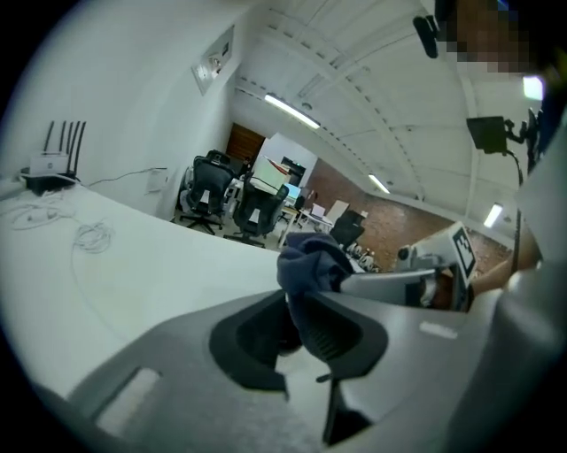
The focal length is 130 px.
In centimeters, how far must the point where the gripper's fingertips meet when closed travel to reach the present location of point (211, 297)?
19.6

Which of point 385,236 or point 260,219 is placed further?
point 385,236

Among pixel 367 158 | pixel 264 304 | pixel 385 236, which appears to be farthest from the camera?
pixel 385 236

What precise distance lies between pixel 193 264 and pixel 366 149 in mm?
3913

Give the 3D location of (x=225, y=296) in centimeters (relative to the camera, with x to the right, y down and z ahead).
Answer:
(-12.2, 14.0, 22.5)

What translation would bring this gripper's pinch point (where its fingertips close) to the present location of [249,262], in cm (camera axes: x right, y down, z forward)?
(-12.2, 5.6, 25.8)

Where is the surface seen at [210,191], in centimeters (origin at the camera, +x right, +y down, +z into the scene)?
(-97.3, -41.2, 148.9)

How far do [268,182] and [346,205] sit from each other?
5.18 metres

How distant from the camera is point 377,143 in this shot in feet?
7.71

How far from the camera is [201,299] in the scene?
0.629 feet

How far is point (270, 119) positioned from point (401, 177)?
3866 millimetres

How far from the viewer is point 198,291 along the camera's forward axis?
203 millimetres

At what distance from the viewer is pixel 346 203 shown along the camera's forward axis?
568.3 cm

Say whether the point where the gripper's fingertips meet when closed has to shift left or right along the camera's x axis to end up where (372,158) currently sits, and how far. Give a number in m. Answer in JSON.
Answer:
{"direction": "right", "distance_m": 2.257}

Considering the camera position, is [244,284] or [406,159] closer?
[244,284]

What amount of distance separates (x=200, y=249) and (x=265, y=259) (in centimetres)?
19.6

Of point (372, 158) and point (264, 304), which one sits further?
point (372, 158)

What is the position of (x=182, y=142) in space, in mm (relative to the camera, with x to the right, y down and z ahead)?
(-1064, -824, 1004)

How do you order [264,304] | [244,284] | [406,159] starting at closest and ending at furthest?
[264,304]
[244,284]
[406,159]

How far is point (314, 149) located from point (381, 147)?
1823 mm

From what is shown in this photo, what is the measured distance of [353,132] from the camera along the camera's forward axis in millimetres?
2434

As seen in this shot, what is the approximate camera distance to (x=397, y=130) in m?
1.65

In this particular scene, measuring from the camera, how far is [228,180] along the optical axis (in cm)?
151.5

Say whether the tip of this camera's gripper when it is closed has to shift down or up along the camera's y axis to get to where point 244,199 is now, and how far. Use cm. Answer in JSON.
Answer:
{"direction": "up", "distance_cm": 34.4}

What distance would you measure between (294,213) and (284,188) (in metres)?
0.75

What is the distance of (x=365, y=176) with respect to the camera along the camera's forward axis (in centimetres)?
421.4

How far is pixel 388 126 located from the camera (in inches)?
66.54
